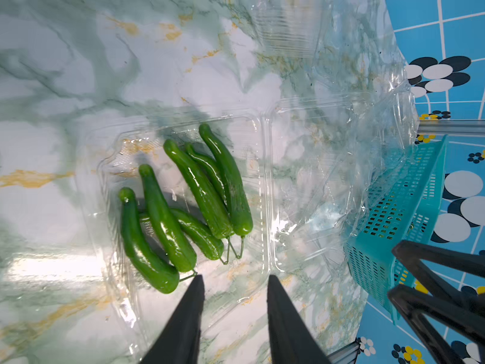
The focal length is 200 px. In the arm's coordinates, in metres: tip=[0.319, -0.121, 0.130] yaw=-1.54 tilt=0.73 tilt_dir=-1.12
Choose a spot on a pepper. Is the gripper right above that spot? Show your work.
Pepper: at (166, 226)
Spot straight below the gripper: (158, 219)
Gap right in the picture ≈ 0.005 m
Gap up in the picture ≈ -0.006 m
Picture right, in the arm's axes = (cos(yaw), sin(yaw)) = (cos(-1.54), sin(-1.54)) = (0.031, -1.000)
Picture up, in the arm's axes = (-sin(yaw), cos(yaw)) = (1.000, 0.031)
Move = gap right × picture right + gap up × picture up = 0.005 × (0.031, -1.000) + (-0.006) × (1.000, 0.031) = (-0.006, -0.005) m
New position = tip + move = (0.319, -0.121) + (-0.006, -0.005) = (0.313, -0.126) m
Distance to move = √((-0.006)² + (-0.005)²) = 0.008 m
Lined up (within 0.02 m)? 0.008 < 0.02, so yes
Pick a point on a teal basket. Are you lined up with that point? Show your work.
Teal basket: at (400, 217)
Spot straight below the gripper: (158, 219)
Gap right in the picture ≈ 0.410 m
Gap up in the picture ≈ -0.085 m
Picture right, in the arm's axes = (cos(yaw), sin(yaw)) = (cos(-1.54), sin(-1.54)) = (0.031, -1.000)
Picture up, in the arm's axes = (-sin(yaw), cos(yaw)) = (1.000, 0.031)
Move = gap right × picture right + gap up × picture up = 0.410 × (0.031, -1.000) + (-0.085) × (1.000, 0.031) = (-0.072, -0.413) m
New position = tip + move = (0.319, -0.121) + (-0.072, -0.413) = (0.247, -0.534) m
Distance to move = √((-0.072)² + (-0.413)²) = 0.419 m
Lined up (within 0.02 m)? 0.419 ≥ 0.02, so no
